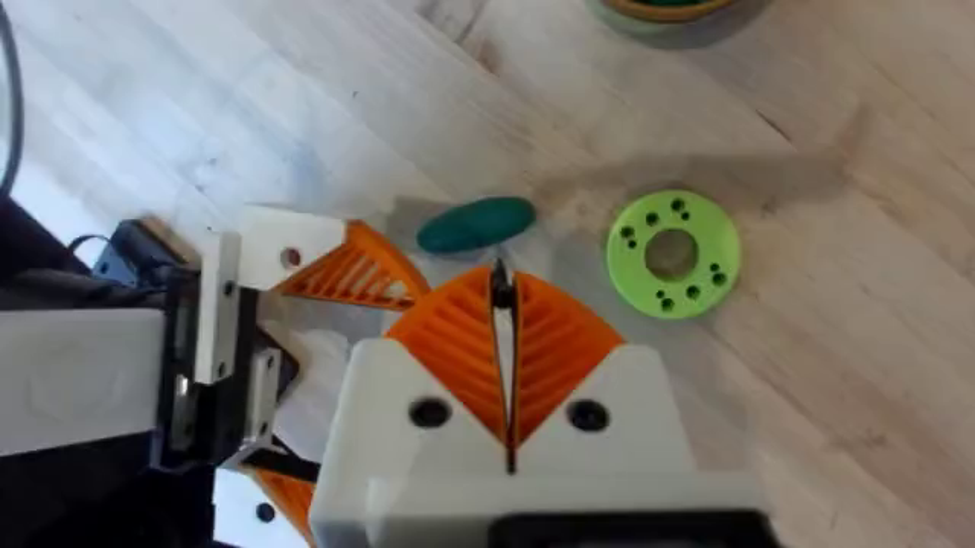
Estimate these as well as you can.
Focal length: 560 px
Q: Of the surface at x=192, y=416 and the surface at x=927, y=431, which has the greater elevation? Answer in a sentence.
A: The surface at x=192, y=416 is higher.
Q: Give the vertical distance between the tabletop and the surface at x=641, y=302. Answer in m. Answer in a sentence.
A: Its height is 0.020 m.
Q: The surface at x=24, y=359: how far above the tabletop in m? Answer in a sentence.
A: Its height is 0.245 m.
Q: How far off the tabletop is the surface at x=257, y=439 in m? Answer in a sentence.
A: It's 0.167 m up.
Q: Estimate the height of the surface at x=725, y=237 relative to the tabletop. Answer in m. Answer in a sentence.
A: Its height is 0.019 m.
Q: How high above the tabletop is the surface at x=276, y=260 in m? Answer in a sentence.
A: Its height is 0.179 m.
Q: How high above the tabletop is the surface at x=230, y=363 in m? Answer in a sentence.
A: It's 0.183 m up.
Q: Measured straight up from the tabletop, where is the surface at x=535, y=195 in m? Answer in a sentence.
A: It's 0.000 m up.
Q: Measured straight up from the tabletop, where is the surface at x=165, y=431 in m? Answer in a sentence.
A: Its height is 0.200 m.
